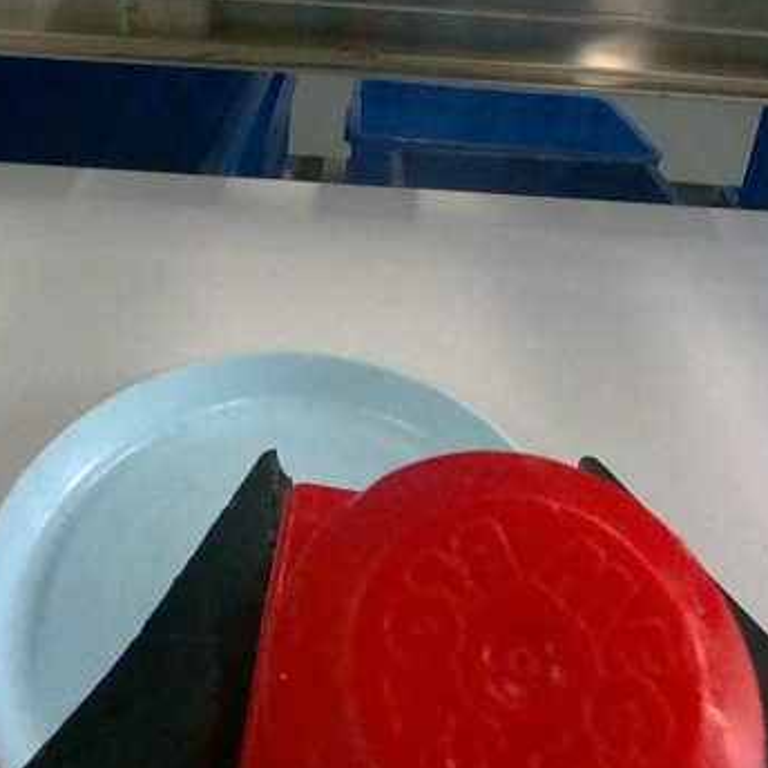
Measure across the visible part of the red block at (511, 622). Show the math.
Actual size ≈ 3.5 cm
Edge pixels: (264, 622), (737, 622)
Apparent size = 737 − 264 = 473 px
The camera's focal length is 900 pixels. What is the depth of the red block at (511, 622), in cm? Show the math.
Depth = focal length × actual size ÷ apparent size = 900 × 3.5 ÷ 473 = 6.7 cm
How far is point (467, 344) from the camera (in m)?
0.394
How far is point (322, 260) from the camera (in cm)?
43.8
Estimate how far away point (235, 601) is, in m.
0.070
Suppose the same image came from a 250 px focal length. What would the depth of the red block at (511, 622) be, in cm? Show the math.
Depth = focal length × actual size ÷ apparent size = 250 × 3.5 ÷ 473 = 1.8 cm
